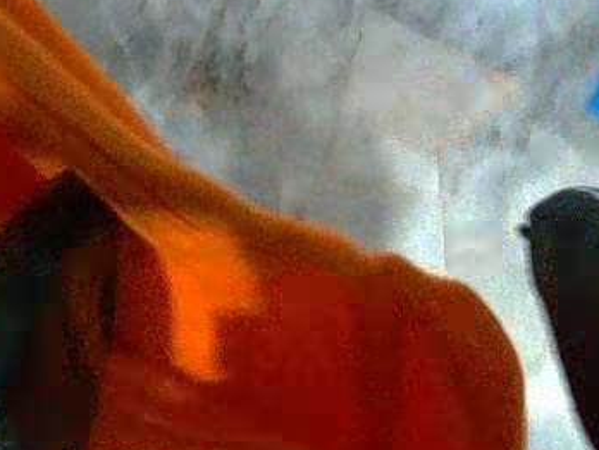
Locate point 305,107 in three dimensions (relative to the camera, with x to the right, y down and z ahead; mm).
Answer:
(10, -192, 1129)

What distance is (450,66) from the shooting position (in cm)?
112.8

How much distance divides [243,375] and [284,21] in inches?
48.20

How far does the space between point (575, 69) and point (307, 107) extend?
16.59 inches

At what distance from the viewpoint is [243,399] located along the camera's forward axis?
0.12m

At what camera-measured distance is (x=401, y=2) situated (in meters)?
1.25

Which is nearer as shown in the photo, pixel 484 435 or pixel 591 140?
pixel 484 435

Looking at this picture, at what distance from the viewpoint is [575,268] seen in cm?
9.0

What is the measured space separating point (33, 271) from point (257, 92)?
3.695 ft

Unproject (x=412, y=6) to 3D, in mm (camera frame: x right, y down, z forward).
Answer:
(203, -394, 1237)

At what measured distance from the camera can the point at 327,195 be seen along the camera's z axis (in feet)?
3.34

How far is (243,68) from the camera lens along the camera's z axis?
1217mm

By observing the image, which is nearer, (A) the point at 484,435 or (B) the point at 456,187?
(A) the point at 484,435

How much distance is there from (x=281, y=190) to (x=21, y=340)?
38.45 inches

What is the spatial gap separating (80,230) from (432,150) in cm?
98.7

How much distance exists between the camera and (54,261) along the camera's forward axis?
74 millimetres

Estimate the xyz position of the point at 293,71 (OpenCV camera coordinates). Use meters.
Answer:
(-0.010, -0.265, 1.186)

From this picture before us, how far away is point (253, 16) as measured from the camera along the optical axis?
4.279ft

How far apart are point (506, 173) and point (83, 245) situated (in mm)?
969

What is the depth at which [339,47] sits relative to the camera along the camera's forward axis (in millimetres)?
1202
